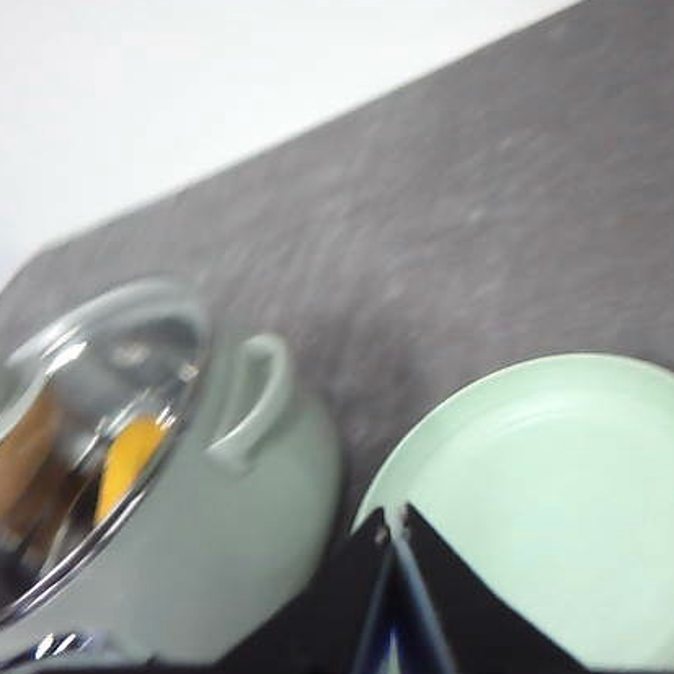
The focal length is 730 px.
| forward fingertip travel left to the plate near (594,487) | 20.2 centimetres. |
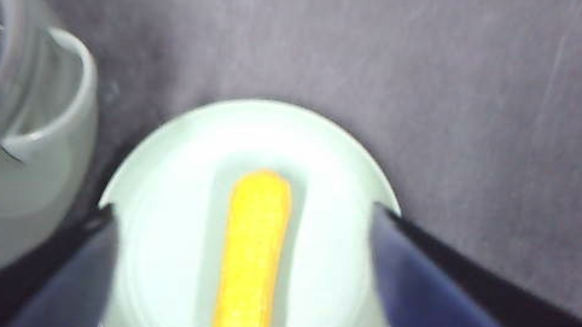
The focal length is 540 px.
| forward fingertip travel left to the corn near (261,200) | 17.8 centimetres. |
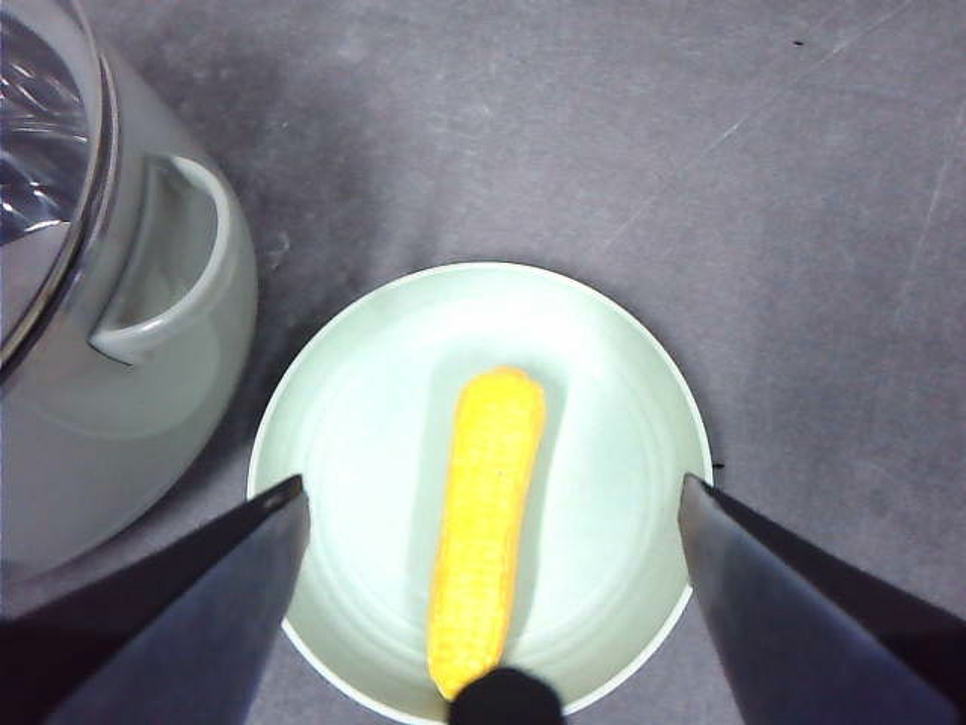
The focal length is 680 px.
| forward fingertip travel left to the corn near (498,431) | 13.9 centimetres. |
